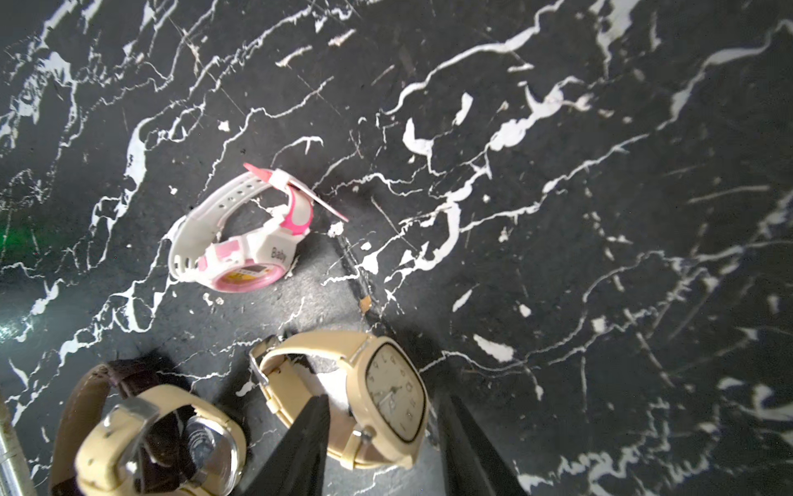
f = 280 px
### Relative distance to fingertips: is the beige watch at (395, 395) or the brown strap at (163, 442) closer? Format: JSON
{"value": "beige watch"}

